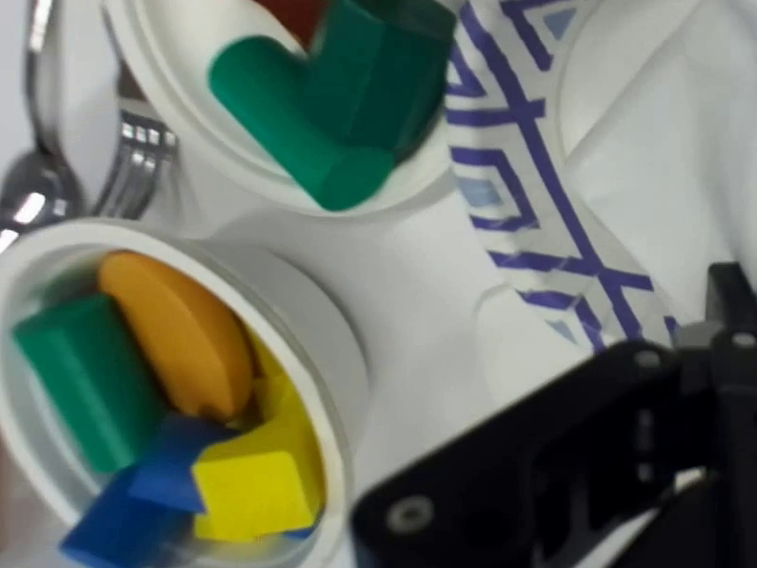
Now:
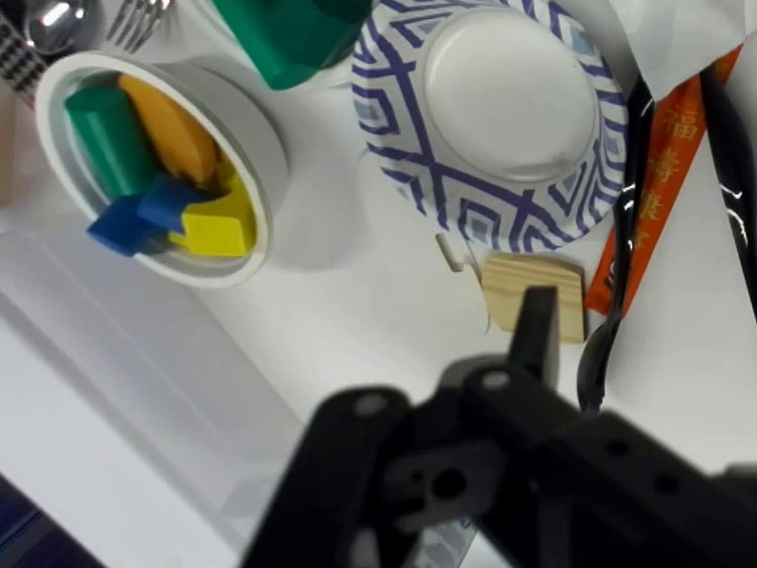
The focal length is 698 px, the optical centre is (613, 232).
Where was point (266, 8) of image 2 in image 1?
[295, 79]
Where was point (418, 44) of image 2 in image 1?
[546, 62]
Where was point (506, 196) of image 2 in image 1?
hidden
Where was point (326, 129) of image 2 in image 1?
[423, 278]
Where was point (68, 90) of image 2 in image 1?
[24, 311]
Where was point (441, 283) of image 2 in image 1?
hidden
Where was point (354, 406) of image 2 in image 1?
on the gripper
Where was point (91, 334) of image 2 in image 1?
out of view
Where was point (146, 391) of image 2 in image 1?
out of view
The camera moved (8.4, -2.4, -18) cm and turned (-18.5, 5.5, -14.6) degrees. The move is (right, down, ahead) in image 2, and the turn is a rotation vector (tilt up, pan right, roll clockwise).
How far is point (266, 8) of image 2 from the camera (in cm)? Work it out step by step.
Match in image 1: (295, 79)
Lens distortion: small
Corrected for the turn = (295, 79) rotated by (18.5, -5.5, 14.6) degrees = (242, -308)
Disparity in y = -308 - 8 = -316 px
Pixels from centre = -308 - 232 = -540 px
Depth = (focal length * move down - pixels from centre * move ahead) / disparity = (698 * (-2.4) - (-540) * (-18)) / (-316) = (-1675.2 - 9720) / (-316) = -11395.2 / (-316) = 36.1 cm
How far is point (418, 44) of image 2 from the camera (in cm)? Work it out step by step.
Match in image 1: (546, 62)
Lens distortion: small
Corrected for the turn = (546, 62) rotated by (18.5, -5.5, 14.6) degrees = (547, -233)
Disparity in y = -233 - 44 = -277 px
Pixels from centre = -233 - 232 = -465 px
Depth = (focal length * move down - pixels from centre * move ahead) / disparity = (698 * (-2.4) - (-465) * (-18)) / (-277) = (-1675.2 - 8370) / (-277) = -10045.2 / (-277) = 36.3 cm
